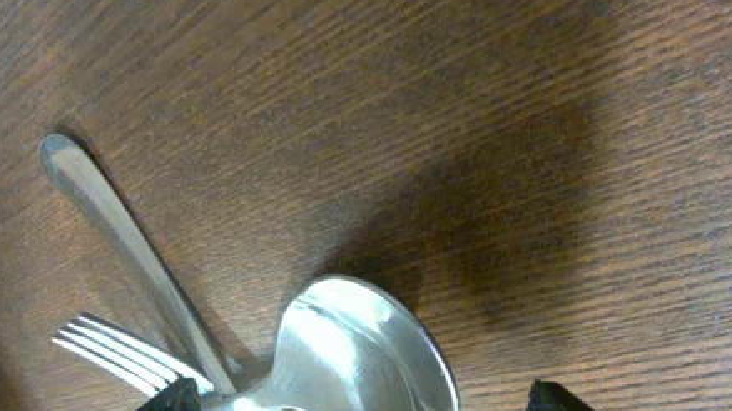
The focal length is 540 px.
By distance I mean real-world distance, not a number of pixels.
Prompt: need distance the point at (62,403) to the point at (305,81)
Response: It comes to 17.1 centimeters.

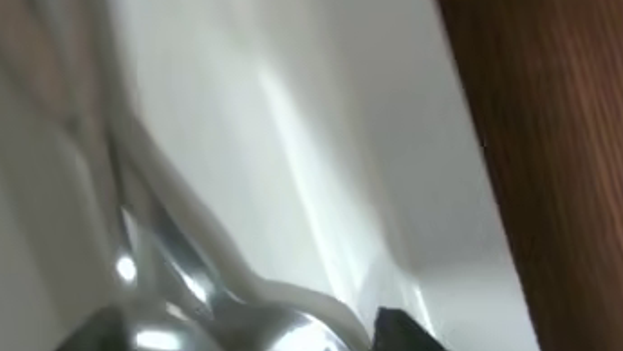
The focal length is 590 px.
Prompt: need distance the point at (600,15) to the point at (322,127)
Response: It comes to 8.2 centimeters.

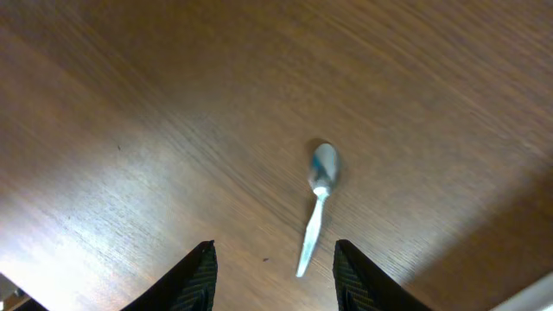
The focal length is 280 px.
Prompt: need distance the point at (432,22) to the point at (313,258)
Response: It comes to 21.7 centimeters.

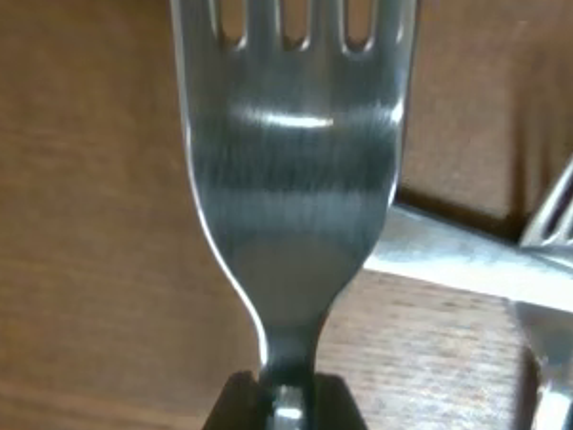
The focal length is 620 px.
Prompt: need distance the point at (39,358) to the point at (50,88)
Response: It comes to 8.0 centimeters.

